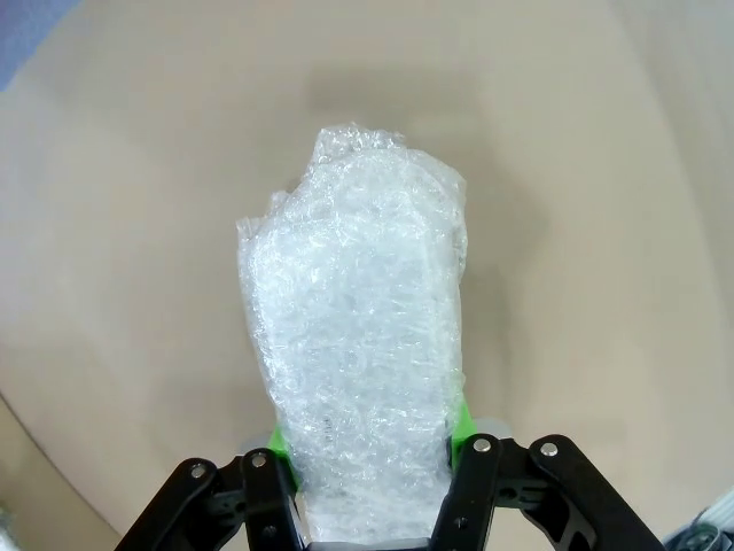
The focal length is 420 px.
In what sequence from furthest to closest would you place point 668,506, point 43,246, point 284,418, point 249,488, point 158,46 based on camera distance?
point 668,506, point 43,246, point 158,46, point 284,418, point 249,488

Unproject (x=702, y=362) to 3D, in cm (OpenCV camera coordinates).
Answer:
(23.0, 5.5, 21.9)

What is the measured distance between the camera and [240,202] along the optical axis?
0.201m

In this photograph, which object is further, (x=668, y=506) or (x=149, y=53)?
(x=668, y=506)

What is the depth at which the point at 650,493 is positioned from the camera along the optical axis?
25.0cm

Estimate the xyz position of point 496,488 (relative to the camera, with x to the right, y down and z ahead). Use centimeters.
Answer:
(3.2, 5.2, 9.3)

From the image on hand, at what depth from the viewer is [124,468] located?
253 mm

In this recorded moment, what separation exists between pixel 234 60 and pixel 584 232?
0.202 meters

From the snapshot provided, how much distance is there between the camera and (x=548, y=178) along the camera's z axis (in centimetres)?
19.4

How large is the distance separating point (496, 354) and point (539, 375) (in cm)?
3.2

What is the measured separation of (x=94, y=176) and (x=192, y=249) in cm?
7.8

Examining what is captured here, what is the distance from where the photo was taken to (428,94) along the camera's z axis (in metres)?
0.185

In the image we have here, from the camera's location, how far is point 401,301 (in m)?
0.106

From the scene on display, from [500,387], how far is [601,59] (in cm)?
19.1

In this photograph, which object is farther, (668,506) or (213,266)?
(668,506)

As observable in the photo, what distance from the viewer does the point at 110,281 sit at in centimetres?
21.5

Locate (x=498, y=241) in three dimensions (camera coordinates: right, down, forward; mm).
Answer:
(65, -21, 203)

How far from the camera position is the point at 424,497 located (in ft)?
0.375

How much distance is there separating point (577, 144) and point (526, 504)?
0.567ft

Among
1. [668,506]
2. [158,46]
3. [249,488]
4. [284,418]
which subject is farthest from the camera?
[668,506]

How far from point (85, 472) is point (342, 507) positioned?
281 millimetres

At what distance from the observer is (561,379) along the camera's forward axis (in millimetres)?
223

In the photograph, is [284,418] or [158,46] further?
[158,46]
